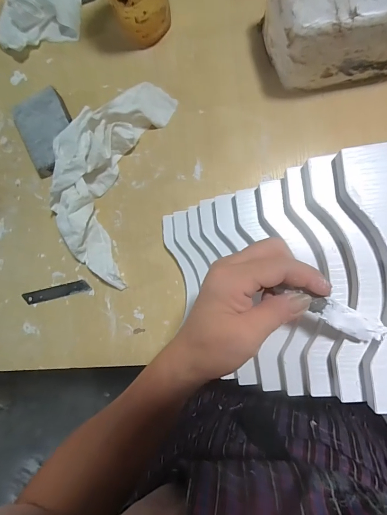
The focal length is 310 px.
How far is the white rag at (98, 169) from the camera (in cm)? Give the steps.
Edges: (152, 84), (98, 278)
Physical size ~ 25.4 cm
Apparent size = sqrt((152 - 98)**2 + (278 - 84)**2) = 201 px
Depth = focal length * physical size / apparent size = 310 * 25.4 / 201 = 39.2 cm
